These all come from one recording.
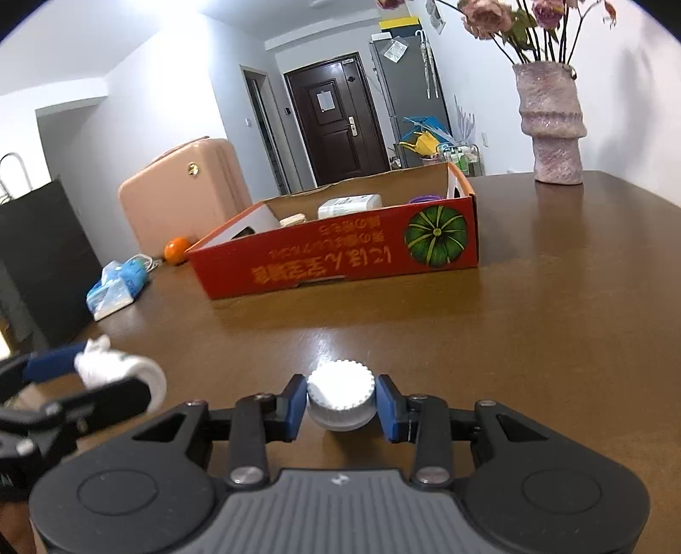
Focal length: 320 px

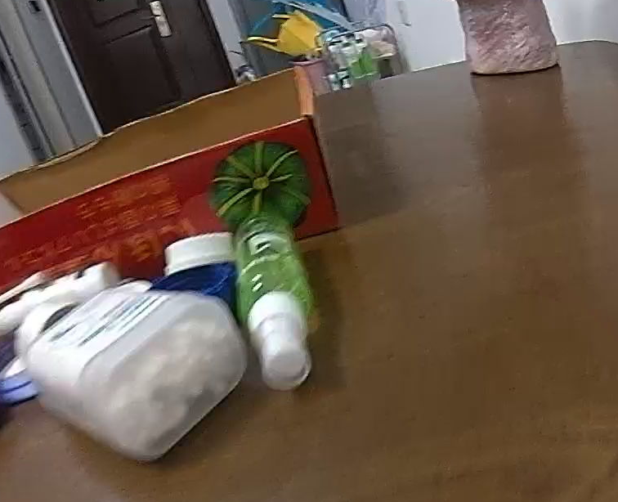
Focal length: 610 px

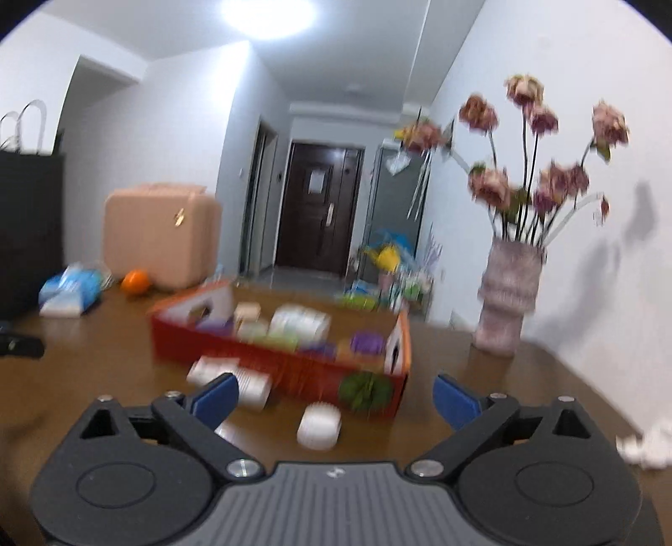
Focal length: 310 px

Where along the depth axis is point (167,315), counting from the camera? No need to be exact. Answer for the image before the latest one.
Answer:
approx. 0.23 m
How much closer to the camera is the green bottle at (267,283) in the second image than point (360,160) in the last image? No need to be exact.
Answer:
4.25 m
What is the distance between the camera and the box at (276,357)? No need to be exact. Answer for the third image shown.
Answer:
approx. 0.32 m
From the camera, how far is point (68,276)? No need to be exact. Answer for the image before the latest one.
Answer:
approx. 0.35 m
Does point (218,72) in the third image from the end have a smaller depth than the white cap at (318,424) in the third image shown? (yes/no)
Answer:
no
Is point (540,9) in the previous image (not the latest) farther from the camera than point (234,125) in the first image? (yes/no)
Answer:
no
